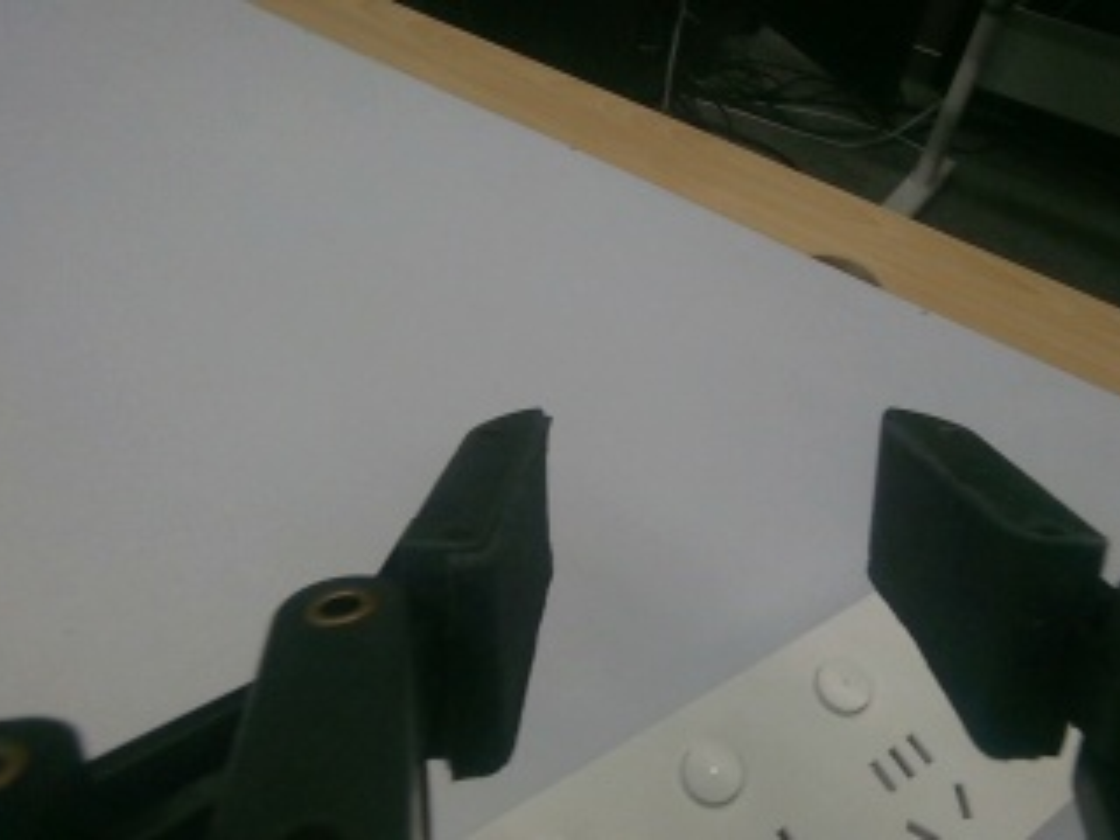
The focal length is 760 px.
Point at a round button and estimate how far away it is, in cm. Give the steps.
Pixel: (708, 761)
Edge pixels: (683, 759), (739, 788)
Apparent size = √((739 - 683)² + (788 - 759)²) = 63 px
Real size ≈ 1.4 cm
Depth = focal length · real size / apparent size = 760 · 1.4 / 63 = 16.9 cm
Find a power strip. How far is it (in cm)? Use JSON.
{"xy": [817, 754], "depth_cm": 18.4}
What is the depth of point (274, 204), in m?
0.34
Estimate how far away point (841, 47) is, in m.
1.52
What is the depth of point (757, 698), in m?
0.19
